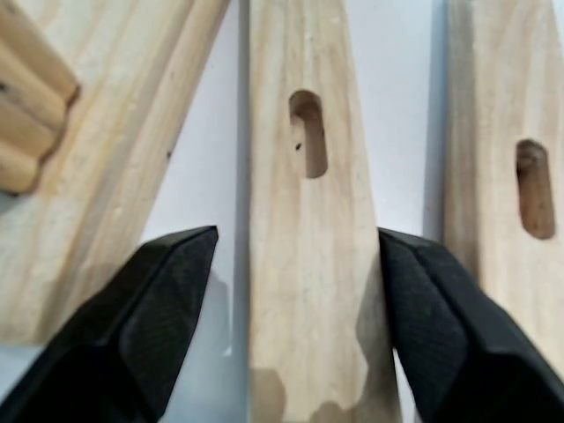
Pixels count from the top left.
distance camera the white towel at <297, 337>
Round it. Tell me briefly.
There isn't a white towel in this view.

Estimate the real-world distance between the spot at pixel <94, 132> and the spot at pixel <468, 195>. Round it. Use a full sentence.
Taking depth into account, the spot at pixel <94, 132> and the spot at pixel <468, 195> are 5 inches apart.

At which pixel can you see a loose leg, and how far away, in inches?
<304, 353>, 3 inches

